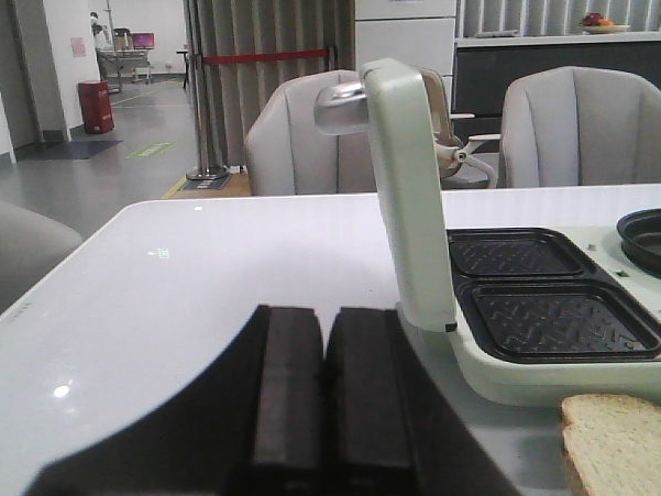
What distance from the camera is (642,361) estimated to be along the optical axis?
0.358m

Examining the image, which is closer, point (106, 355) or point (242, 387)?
point (242, 387)

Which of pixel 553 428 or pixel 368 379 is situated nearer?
pixel 368 379

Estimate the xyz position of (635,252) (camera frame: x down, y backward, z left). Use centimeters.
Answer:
(0.4, -48.6, -27.1)

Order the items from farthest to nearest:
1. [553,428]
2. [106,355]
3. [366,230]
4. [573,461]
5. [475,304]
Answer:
[366,230]
[106,355]
[475,304]
[553,428]
[573,461]

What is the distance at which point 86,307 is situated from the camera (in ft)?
1.885

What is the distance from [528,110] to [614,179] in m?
0.284

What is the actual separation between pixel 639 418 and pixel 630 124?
3.880 feet

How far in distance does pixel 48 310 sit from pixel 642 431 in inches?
21.26

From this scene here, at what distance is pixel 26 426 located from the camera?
0.405 metres

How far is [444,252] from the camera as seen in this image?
0.326 m

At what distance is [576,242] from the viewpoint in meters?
0.546

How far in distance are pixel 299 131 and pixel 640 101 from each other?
2.768ft

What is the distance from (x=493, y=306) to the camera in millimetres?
442

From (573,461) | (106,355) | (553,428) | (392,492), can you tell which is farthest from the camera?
(106,355)

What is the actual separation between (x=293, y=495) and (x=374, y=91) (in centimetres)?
27.2

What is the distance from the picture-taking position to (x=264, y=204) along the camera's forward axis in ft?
2.934

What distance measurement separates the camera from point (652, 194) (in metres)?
0.872

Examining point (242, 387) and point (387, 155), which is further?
point (387, 155)

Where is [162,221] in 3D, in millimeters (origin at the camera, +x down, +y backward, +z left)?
(-41, -827, 258)

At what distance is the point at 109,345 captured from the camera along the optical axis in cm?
50.5

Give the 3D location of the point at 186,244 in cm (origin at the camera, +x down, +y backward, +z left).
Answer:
(-0.5, -73.3, 19.6)

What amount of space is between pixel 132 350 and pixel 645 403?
16.01 inches
